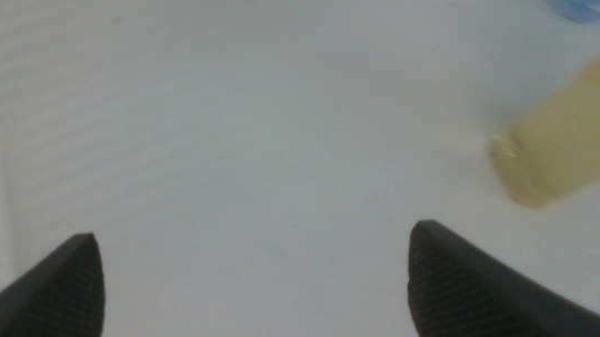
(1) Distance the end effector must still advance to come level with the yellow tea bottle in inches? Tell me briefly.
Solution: That'd be 8.3 inches.
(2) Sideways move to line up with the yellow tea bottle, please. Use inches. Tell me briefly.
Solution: Around 7.8 inches right.
